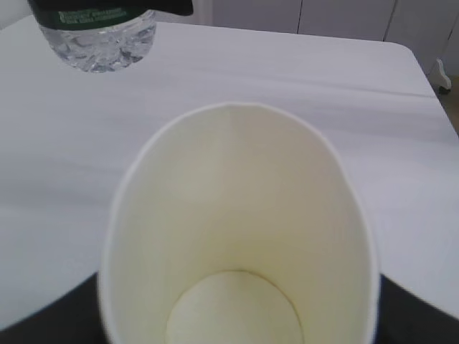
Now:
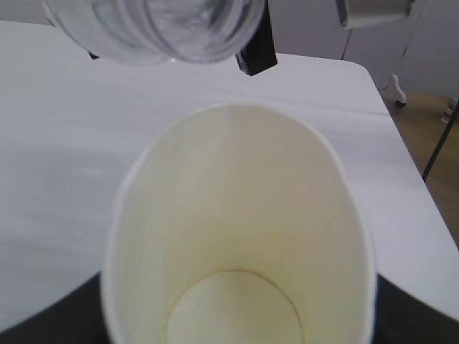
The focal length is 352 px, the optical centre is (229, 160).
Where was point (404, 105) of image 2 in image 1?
[448, 91]
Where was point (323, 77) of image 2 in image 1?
[363, 59]
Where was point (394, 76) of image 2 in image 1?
[439, 61]
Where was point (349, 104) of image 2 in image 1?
[390, 85]
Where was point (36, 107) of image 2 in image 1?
[96, 91]
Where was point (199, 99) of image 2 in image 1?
[242, 82]
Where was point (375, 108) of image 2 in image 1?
[417, 89]
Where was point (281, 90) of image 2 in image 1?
[321, 73]
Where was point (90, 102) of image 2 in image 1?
[143, 86]
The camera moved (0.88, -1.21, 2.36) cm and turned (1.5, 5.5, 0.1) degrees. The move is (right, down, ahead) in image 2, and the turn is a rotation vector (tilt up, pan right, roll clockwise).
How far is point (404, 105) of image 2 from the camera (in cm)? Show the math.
Same point in image 1: (448, 91)
Lens distortion: small
With the camera's turn undone = (448, 91) rotated by (-1.5, -5.5, -0.1) degrees = (403, 104)
Parallax in x = 403 - 404 = -1 px, too small to triangulate
Depth ≈ 194.5 cm
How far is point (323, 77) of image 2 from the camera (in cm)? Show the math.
Same point in image 1: (363, 59)
Lens distortion: small
With the camera's turn undone = (363, 59) rotated by (-1.5, -5.5, -0.1) degrees = (325, 72)
Parallax in y = 72 - 77 = -5 px, too small to triangulate
Depth ≈ 47.3 cm
